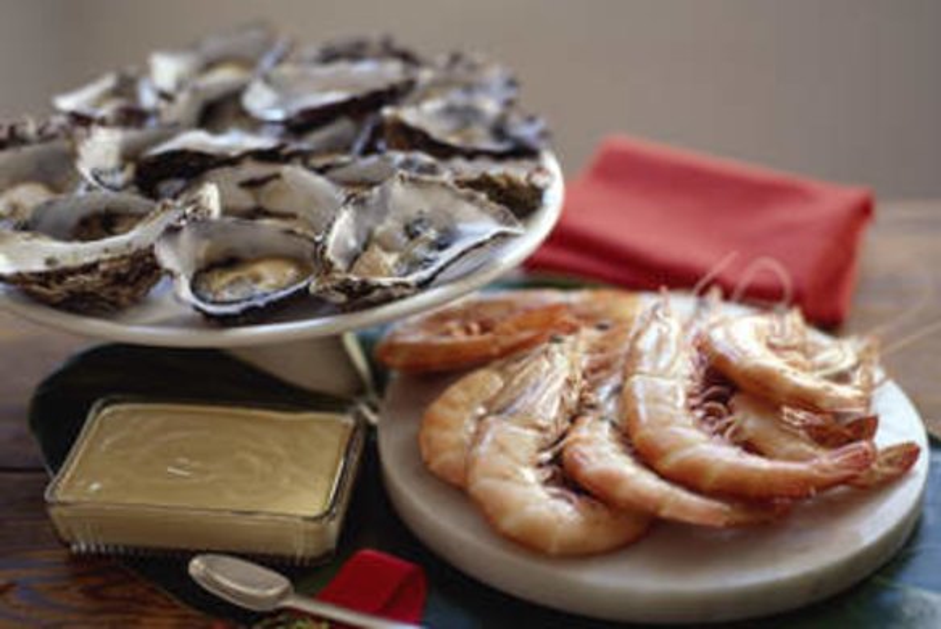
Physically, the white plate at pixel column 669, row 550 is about 20.2 cm in length.
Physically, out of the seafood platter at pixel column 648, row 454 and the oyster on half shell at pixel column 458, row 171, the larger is the seafood platter.
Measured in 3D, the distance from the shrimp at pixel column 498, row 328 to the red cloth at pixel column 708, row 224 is 22.7 cm.
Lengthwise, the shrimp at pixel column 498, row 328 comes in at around 12.8 cm.
